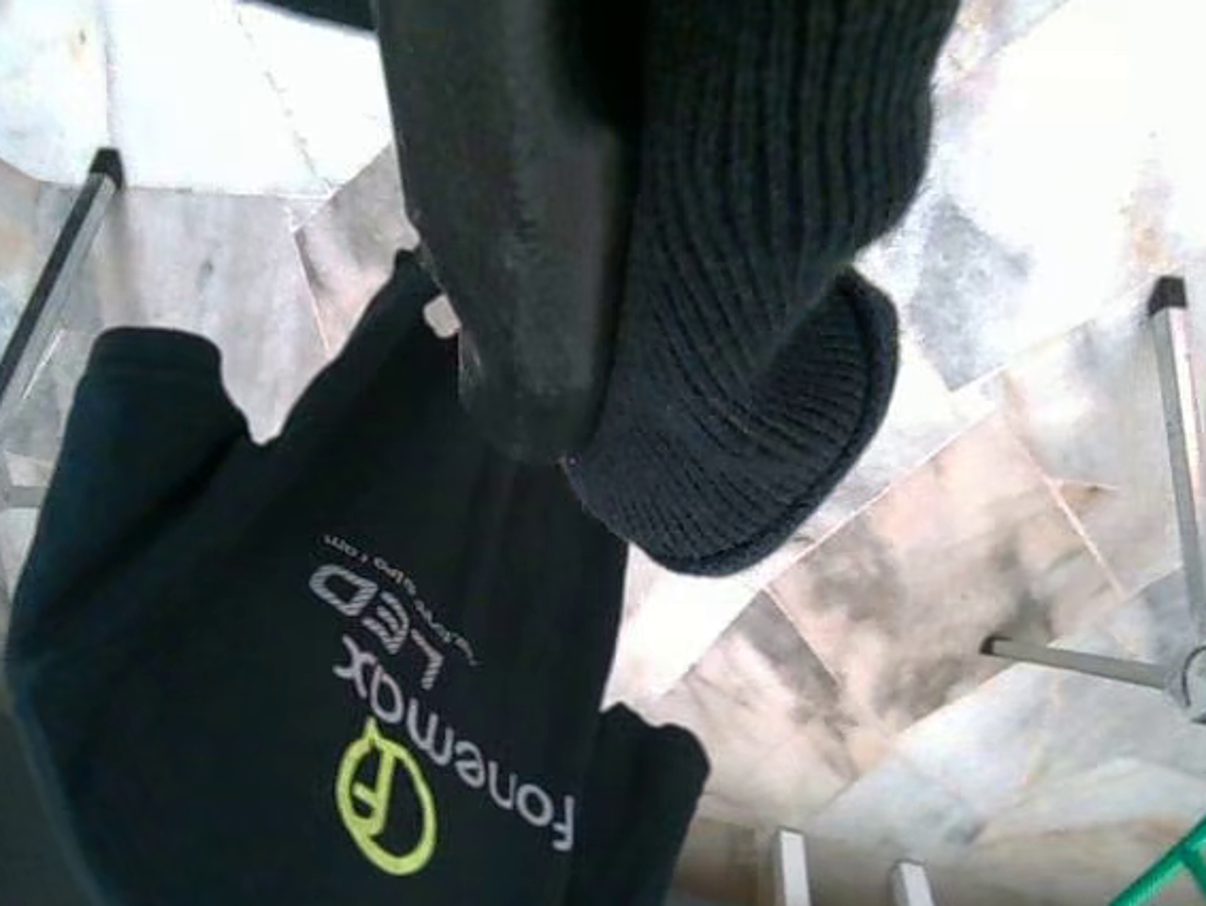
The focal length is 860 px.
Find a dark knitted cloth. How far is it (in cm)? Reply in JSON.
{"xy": [787, 111], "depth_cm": 6.3}
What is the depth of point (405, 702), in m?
0.46
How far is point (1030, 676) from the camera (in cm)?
108.6
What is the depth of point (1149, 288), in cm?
84.4
